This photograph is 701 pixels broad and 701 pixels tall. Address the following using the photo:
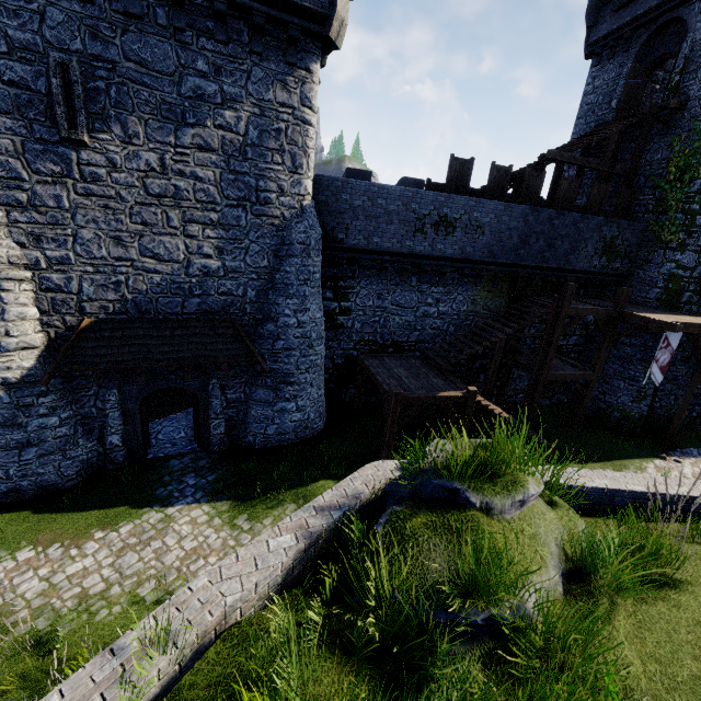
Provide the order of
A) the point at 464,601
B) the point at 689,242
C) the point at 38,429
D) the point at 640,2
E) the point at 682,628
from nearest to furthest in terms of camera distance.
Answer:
the point at 464,601 → the point at 682,628 → the point at 38,429 → the point at 689,242 → the point at 640,2

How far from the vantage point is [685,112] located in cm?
1661

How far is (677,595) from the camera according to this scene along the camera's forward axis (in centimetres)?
425

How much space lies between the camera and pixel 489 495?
442 centimetres

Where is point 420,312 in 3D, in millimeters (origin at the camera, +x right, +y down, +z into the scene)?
(3383, -1838, 17047)

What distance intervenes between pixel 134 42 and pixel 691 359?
2631 cm

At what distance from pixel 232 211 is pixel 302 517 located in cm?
983

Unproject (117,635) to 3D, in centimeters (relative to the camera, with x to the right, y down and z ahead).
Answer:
(-497, 609, 748)

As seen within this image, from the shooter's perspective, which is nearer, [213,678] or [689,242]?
[213,678]

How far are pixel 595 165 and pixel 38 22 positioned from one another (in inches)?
859

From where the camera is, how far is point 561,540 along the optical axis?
456 centimetres

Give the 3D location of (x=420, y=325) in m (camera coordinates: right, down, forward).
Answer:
(3.43, -1.22, 17.30)

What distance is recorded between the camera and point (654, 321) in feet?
45.9

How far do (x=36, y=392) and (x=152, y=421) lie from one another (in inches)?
203

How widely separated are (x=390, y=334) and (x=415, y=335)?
4.45ft

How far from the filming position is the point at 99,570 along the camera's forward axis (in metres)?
8.79

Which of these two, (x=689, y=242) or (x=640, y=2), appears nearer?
(x=689, y=242)

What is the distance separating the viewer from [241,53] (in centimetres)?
996

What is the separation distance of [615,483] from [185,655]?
701 cm

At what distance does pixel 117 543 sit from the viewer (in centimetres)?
950

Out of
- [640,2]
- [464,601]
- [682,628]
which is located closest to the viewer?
[464,601]

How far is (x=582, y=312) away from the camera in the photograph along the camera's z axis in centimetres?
1501

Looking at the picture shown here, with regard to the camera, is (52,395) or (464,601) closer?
(464,601)
